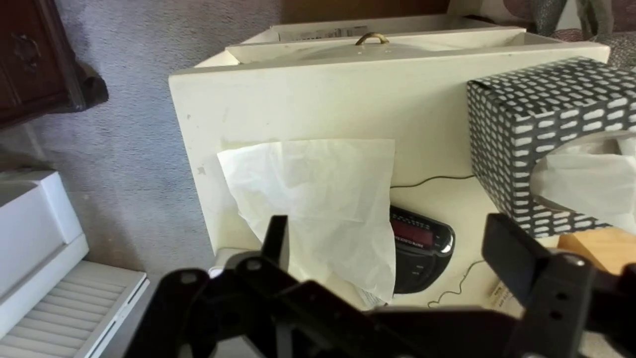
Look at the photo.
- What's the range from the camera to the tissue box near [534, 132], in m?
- Approximately 0.268 m.
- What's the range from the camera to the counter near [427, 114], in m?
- Approximately 0.396 m.
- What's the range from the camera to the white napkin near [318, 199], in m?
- Approximately 0.444 m.
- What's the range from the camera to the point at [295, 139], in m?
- Approximately 0.419 m.
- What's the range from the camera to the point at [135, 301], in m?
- Approximately 1.390 m.
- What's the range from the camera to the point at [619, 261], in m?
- Approximately 0.411 m.
